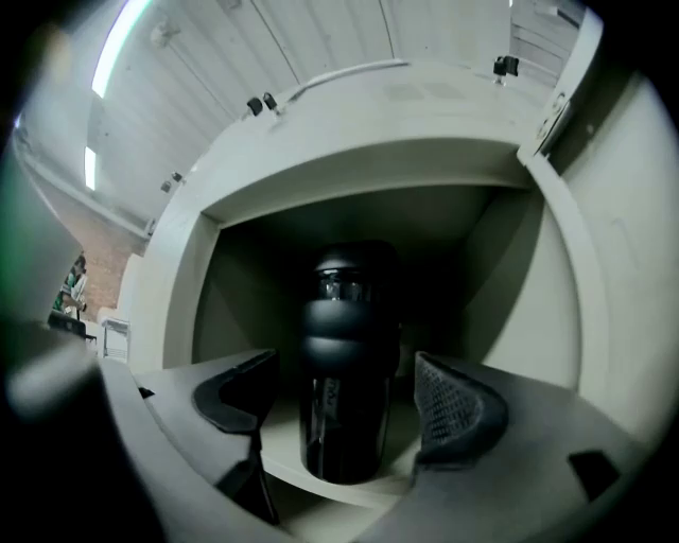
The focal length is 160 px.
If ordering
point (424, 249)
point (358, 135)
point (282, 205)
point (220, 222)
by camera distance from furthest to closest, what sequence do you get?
point (424, 249) > point (220, 222) > point (282, 205) > point (358, 135)

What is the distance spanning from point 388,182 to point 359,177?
1.8cm

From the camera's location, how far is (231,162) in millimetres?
144

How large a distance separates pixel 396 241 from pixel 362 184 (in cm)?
12.5

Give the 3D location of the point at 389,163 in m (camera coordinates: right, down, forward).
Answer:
(0.026, -0.059, 0.076)

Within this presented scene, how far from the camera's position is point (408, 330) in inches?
15.28

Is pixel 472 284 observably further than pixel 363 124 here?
Yes

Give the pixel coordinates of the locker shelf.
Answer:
(289,450)

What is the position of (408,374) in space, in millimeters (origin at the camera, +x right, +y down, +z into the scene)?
(170, 261, 348)

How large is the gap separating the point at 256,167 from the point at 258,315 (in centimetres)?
15.6

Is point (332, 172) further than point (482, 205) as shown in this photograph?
No

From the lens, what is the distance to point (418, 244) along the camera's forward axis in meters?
0.201

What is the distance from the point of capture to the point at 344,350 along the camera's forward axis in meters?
0.098

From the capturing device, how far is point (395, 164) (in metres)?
0.076

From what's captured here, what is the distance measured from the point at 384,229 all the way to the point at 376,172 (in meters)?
0.103

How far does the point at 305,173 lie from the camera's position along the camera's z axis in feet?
0.293

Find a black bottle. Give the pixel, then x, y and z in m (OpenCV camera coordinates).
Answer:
[347,365], at (0.004, 0.061, 0.096)

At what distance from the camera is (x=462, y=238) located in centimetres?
17.8

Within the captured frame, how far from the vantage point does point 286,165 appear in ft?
0.295
